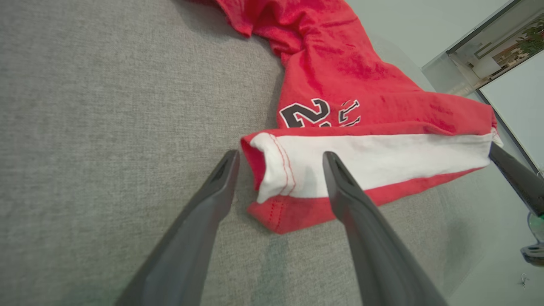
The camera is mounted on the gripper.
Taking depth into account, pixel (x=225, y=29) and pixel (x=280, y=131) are 11.6 cm apart.
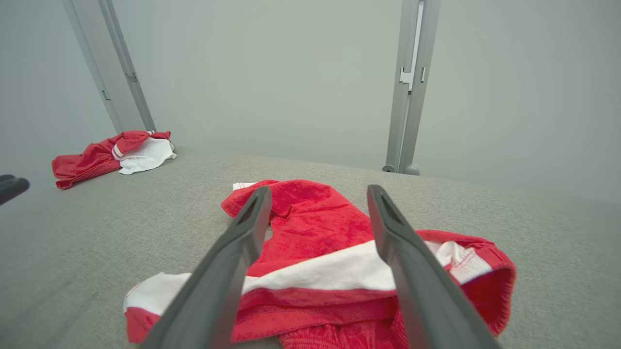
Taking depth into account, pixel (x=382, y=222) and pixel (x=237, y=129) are 83.9 cm apart.
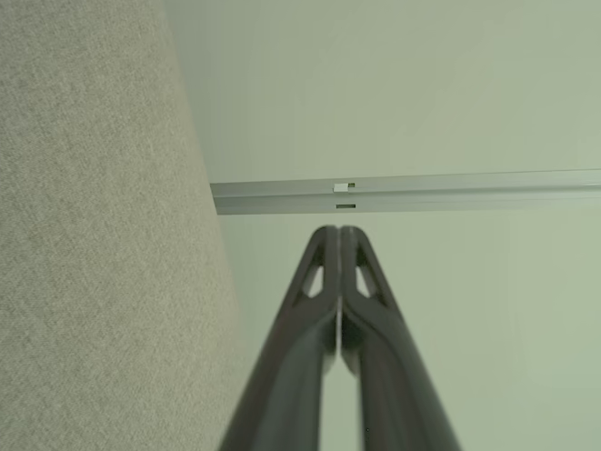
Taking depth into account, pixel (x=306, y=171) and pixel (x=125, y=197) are 49.4 cm apart.
